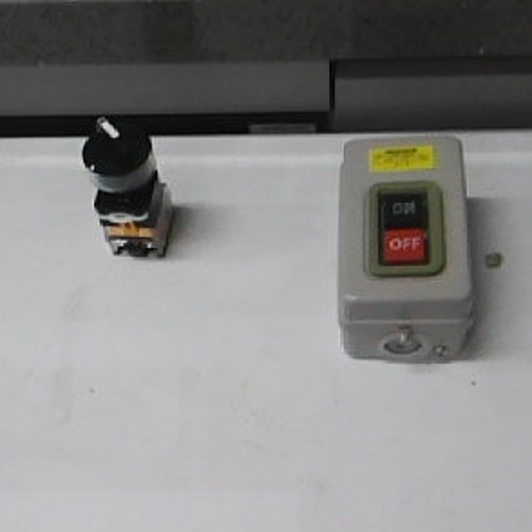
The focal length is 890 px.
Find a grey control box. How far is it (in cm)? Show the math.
Position in the image: (404, 256)
Edges: (406, 136), (406, 361)
Span in pixels = 361 - 136 = 225 px
Real span ≈ 10.8 cm
Distance = focal length × real span / span in pixels = 890 × 10.8 / 225 = 42.7 cm
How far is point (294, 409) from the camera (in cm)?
41.5
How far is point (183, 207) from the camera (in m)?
0.489
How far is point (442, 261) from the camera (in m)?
0.384
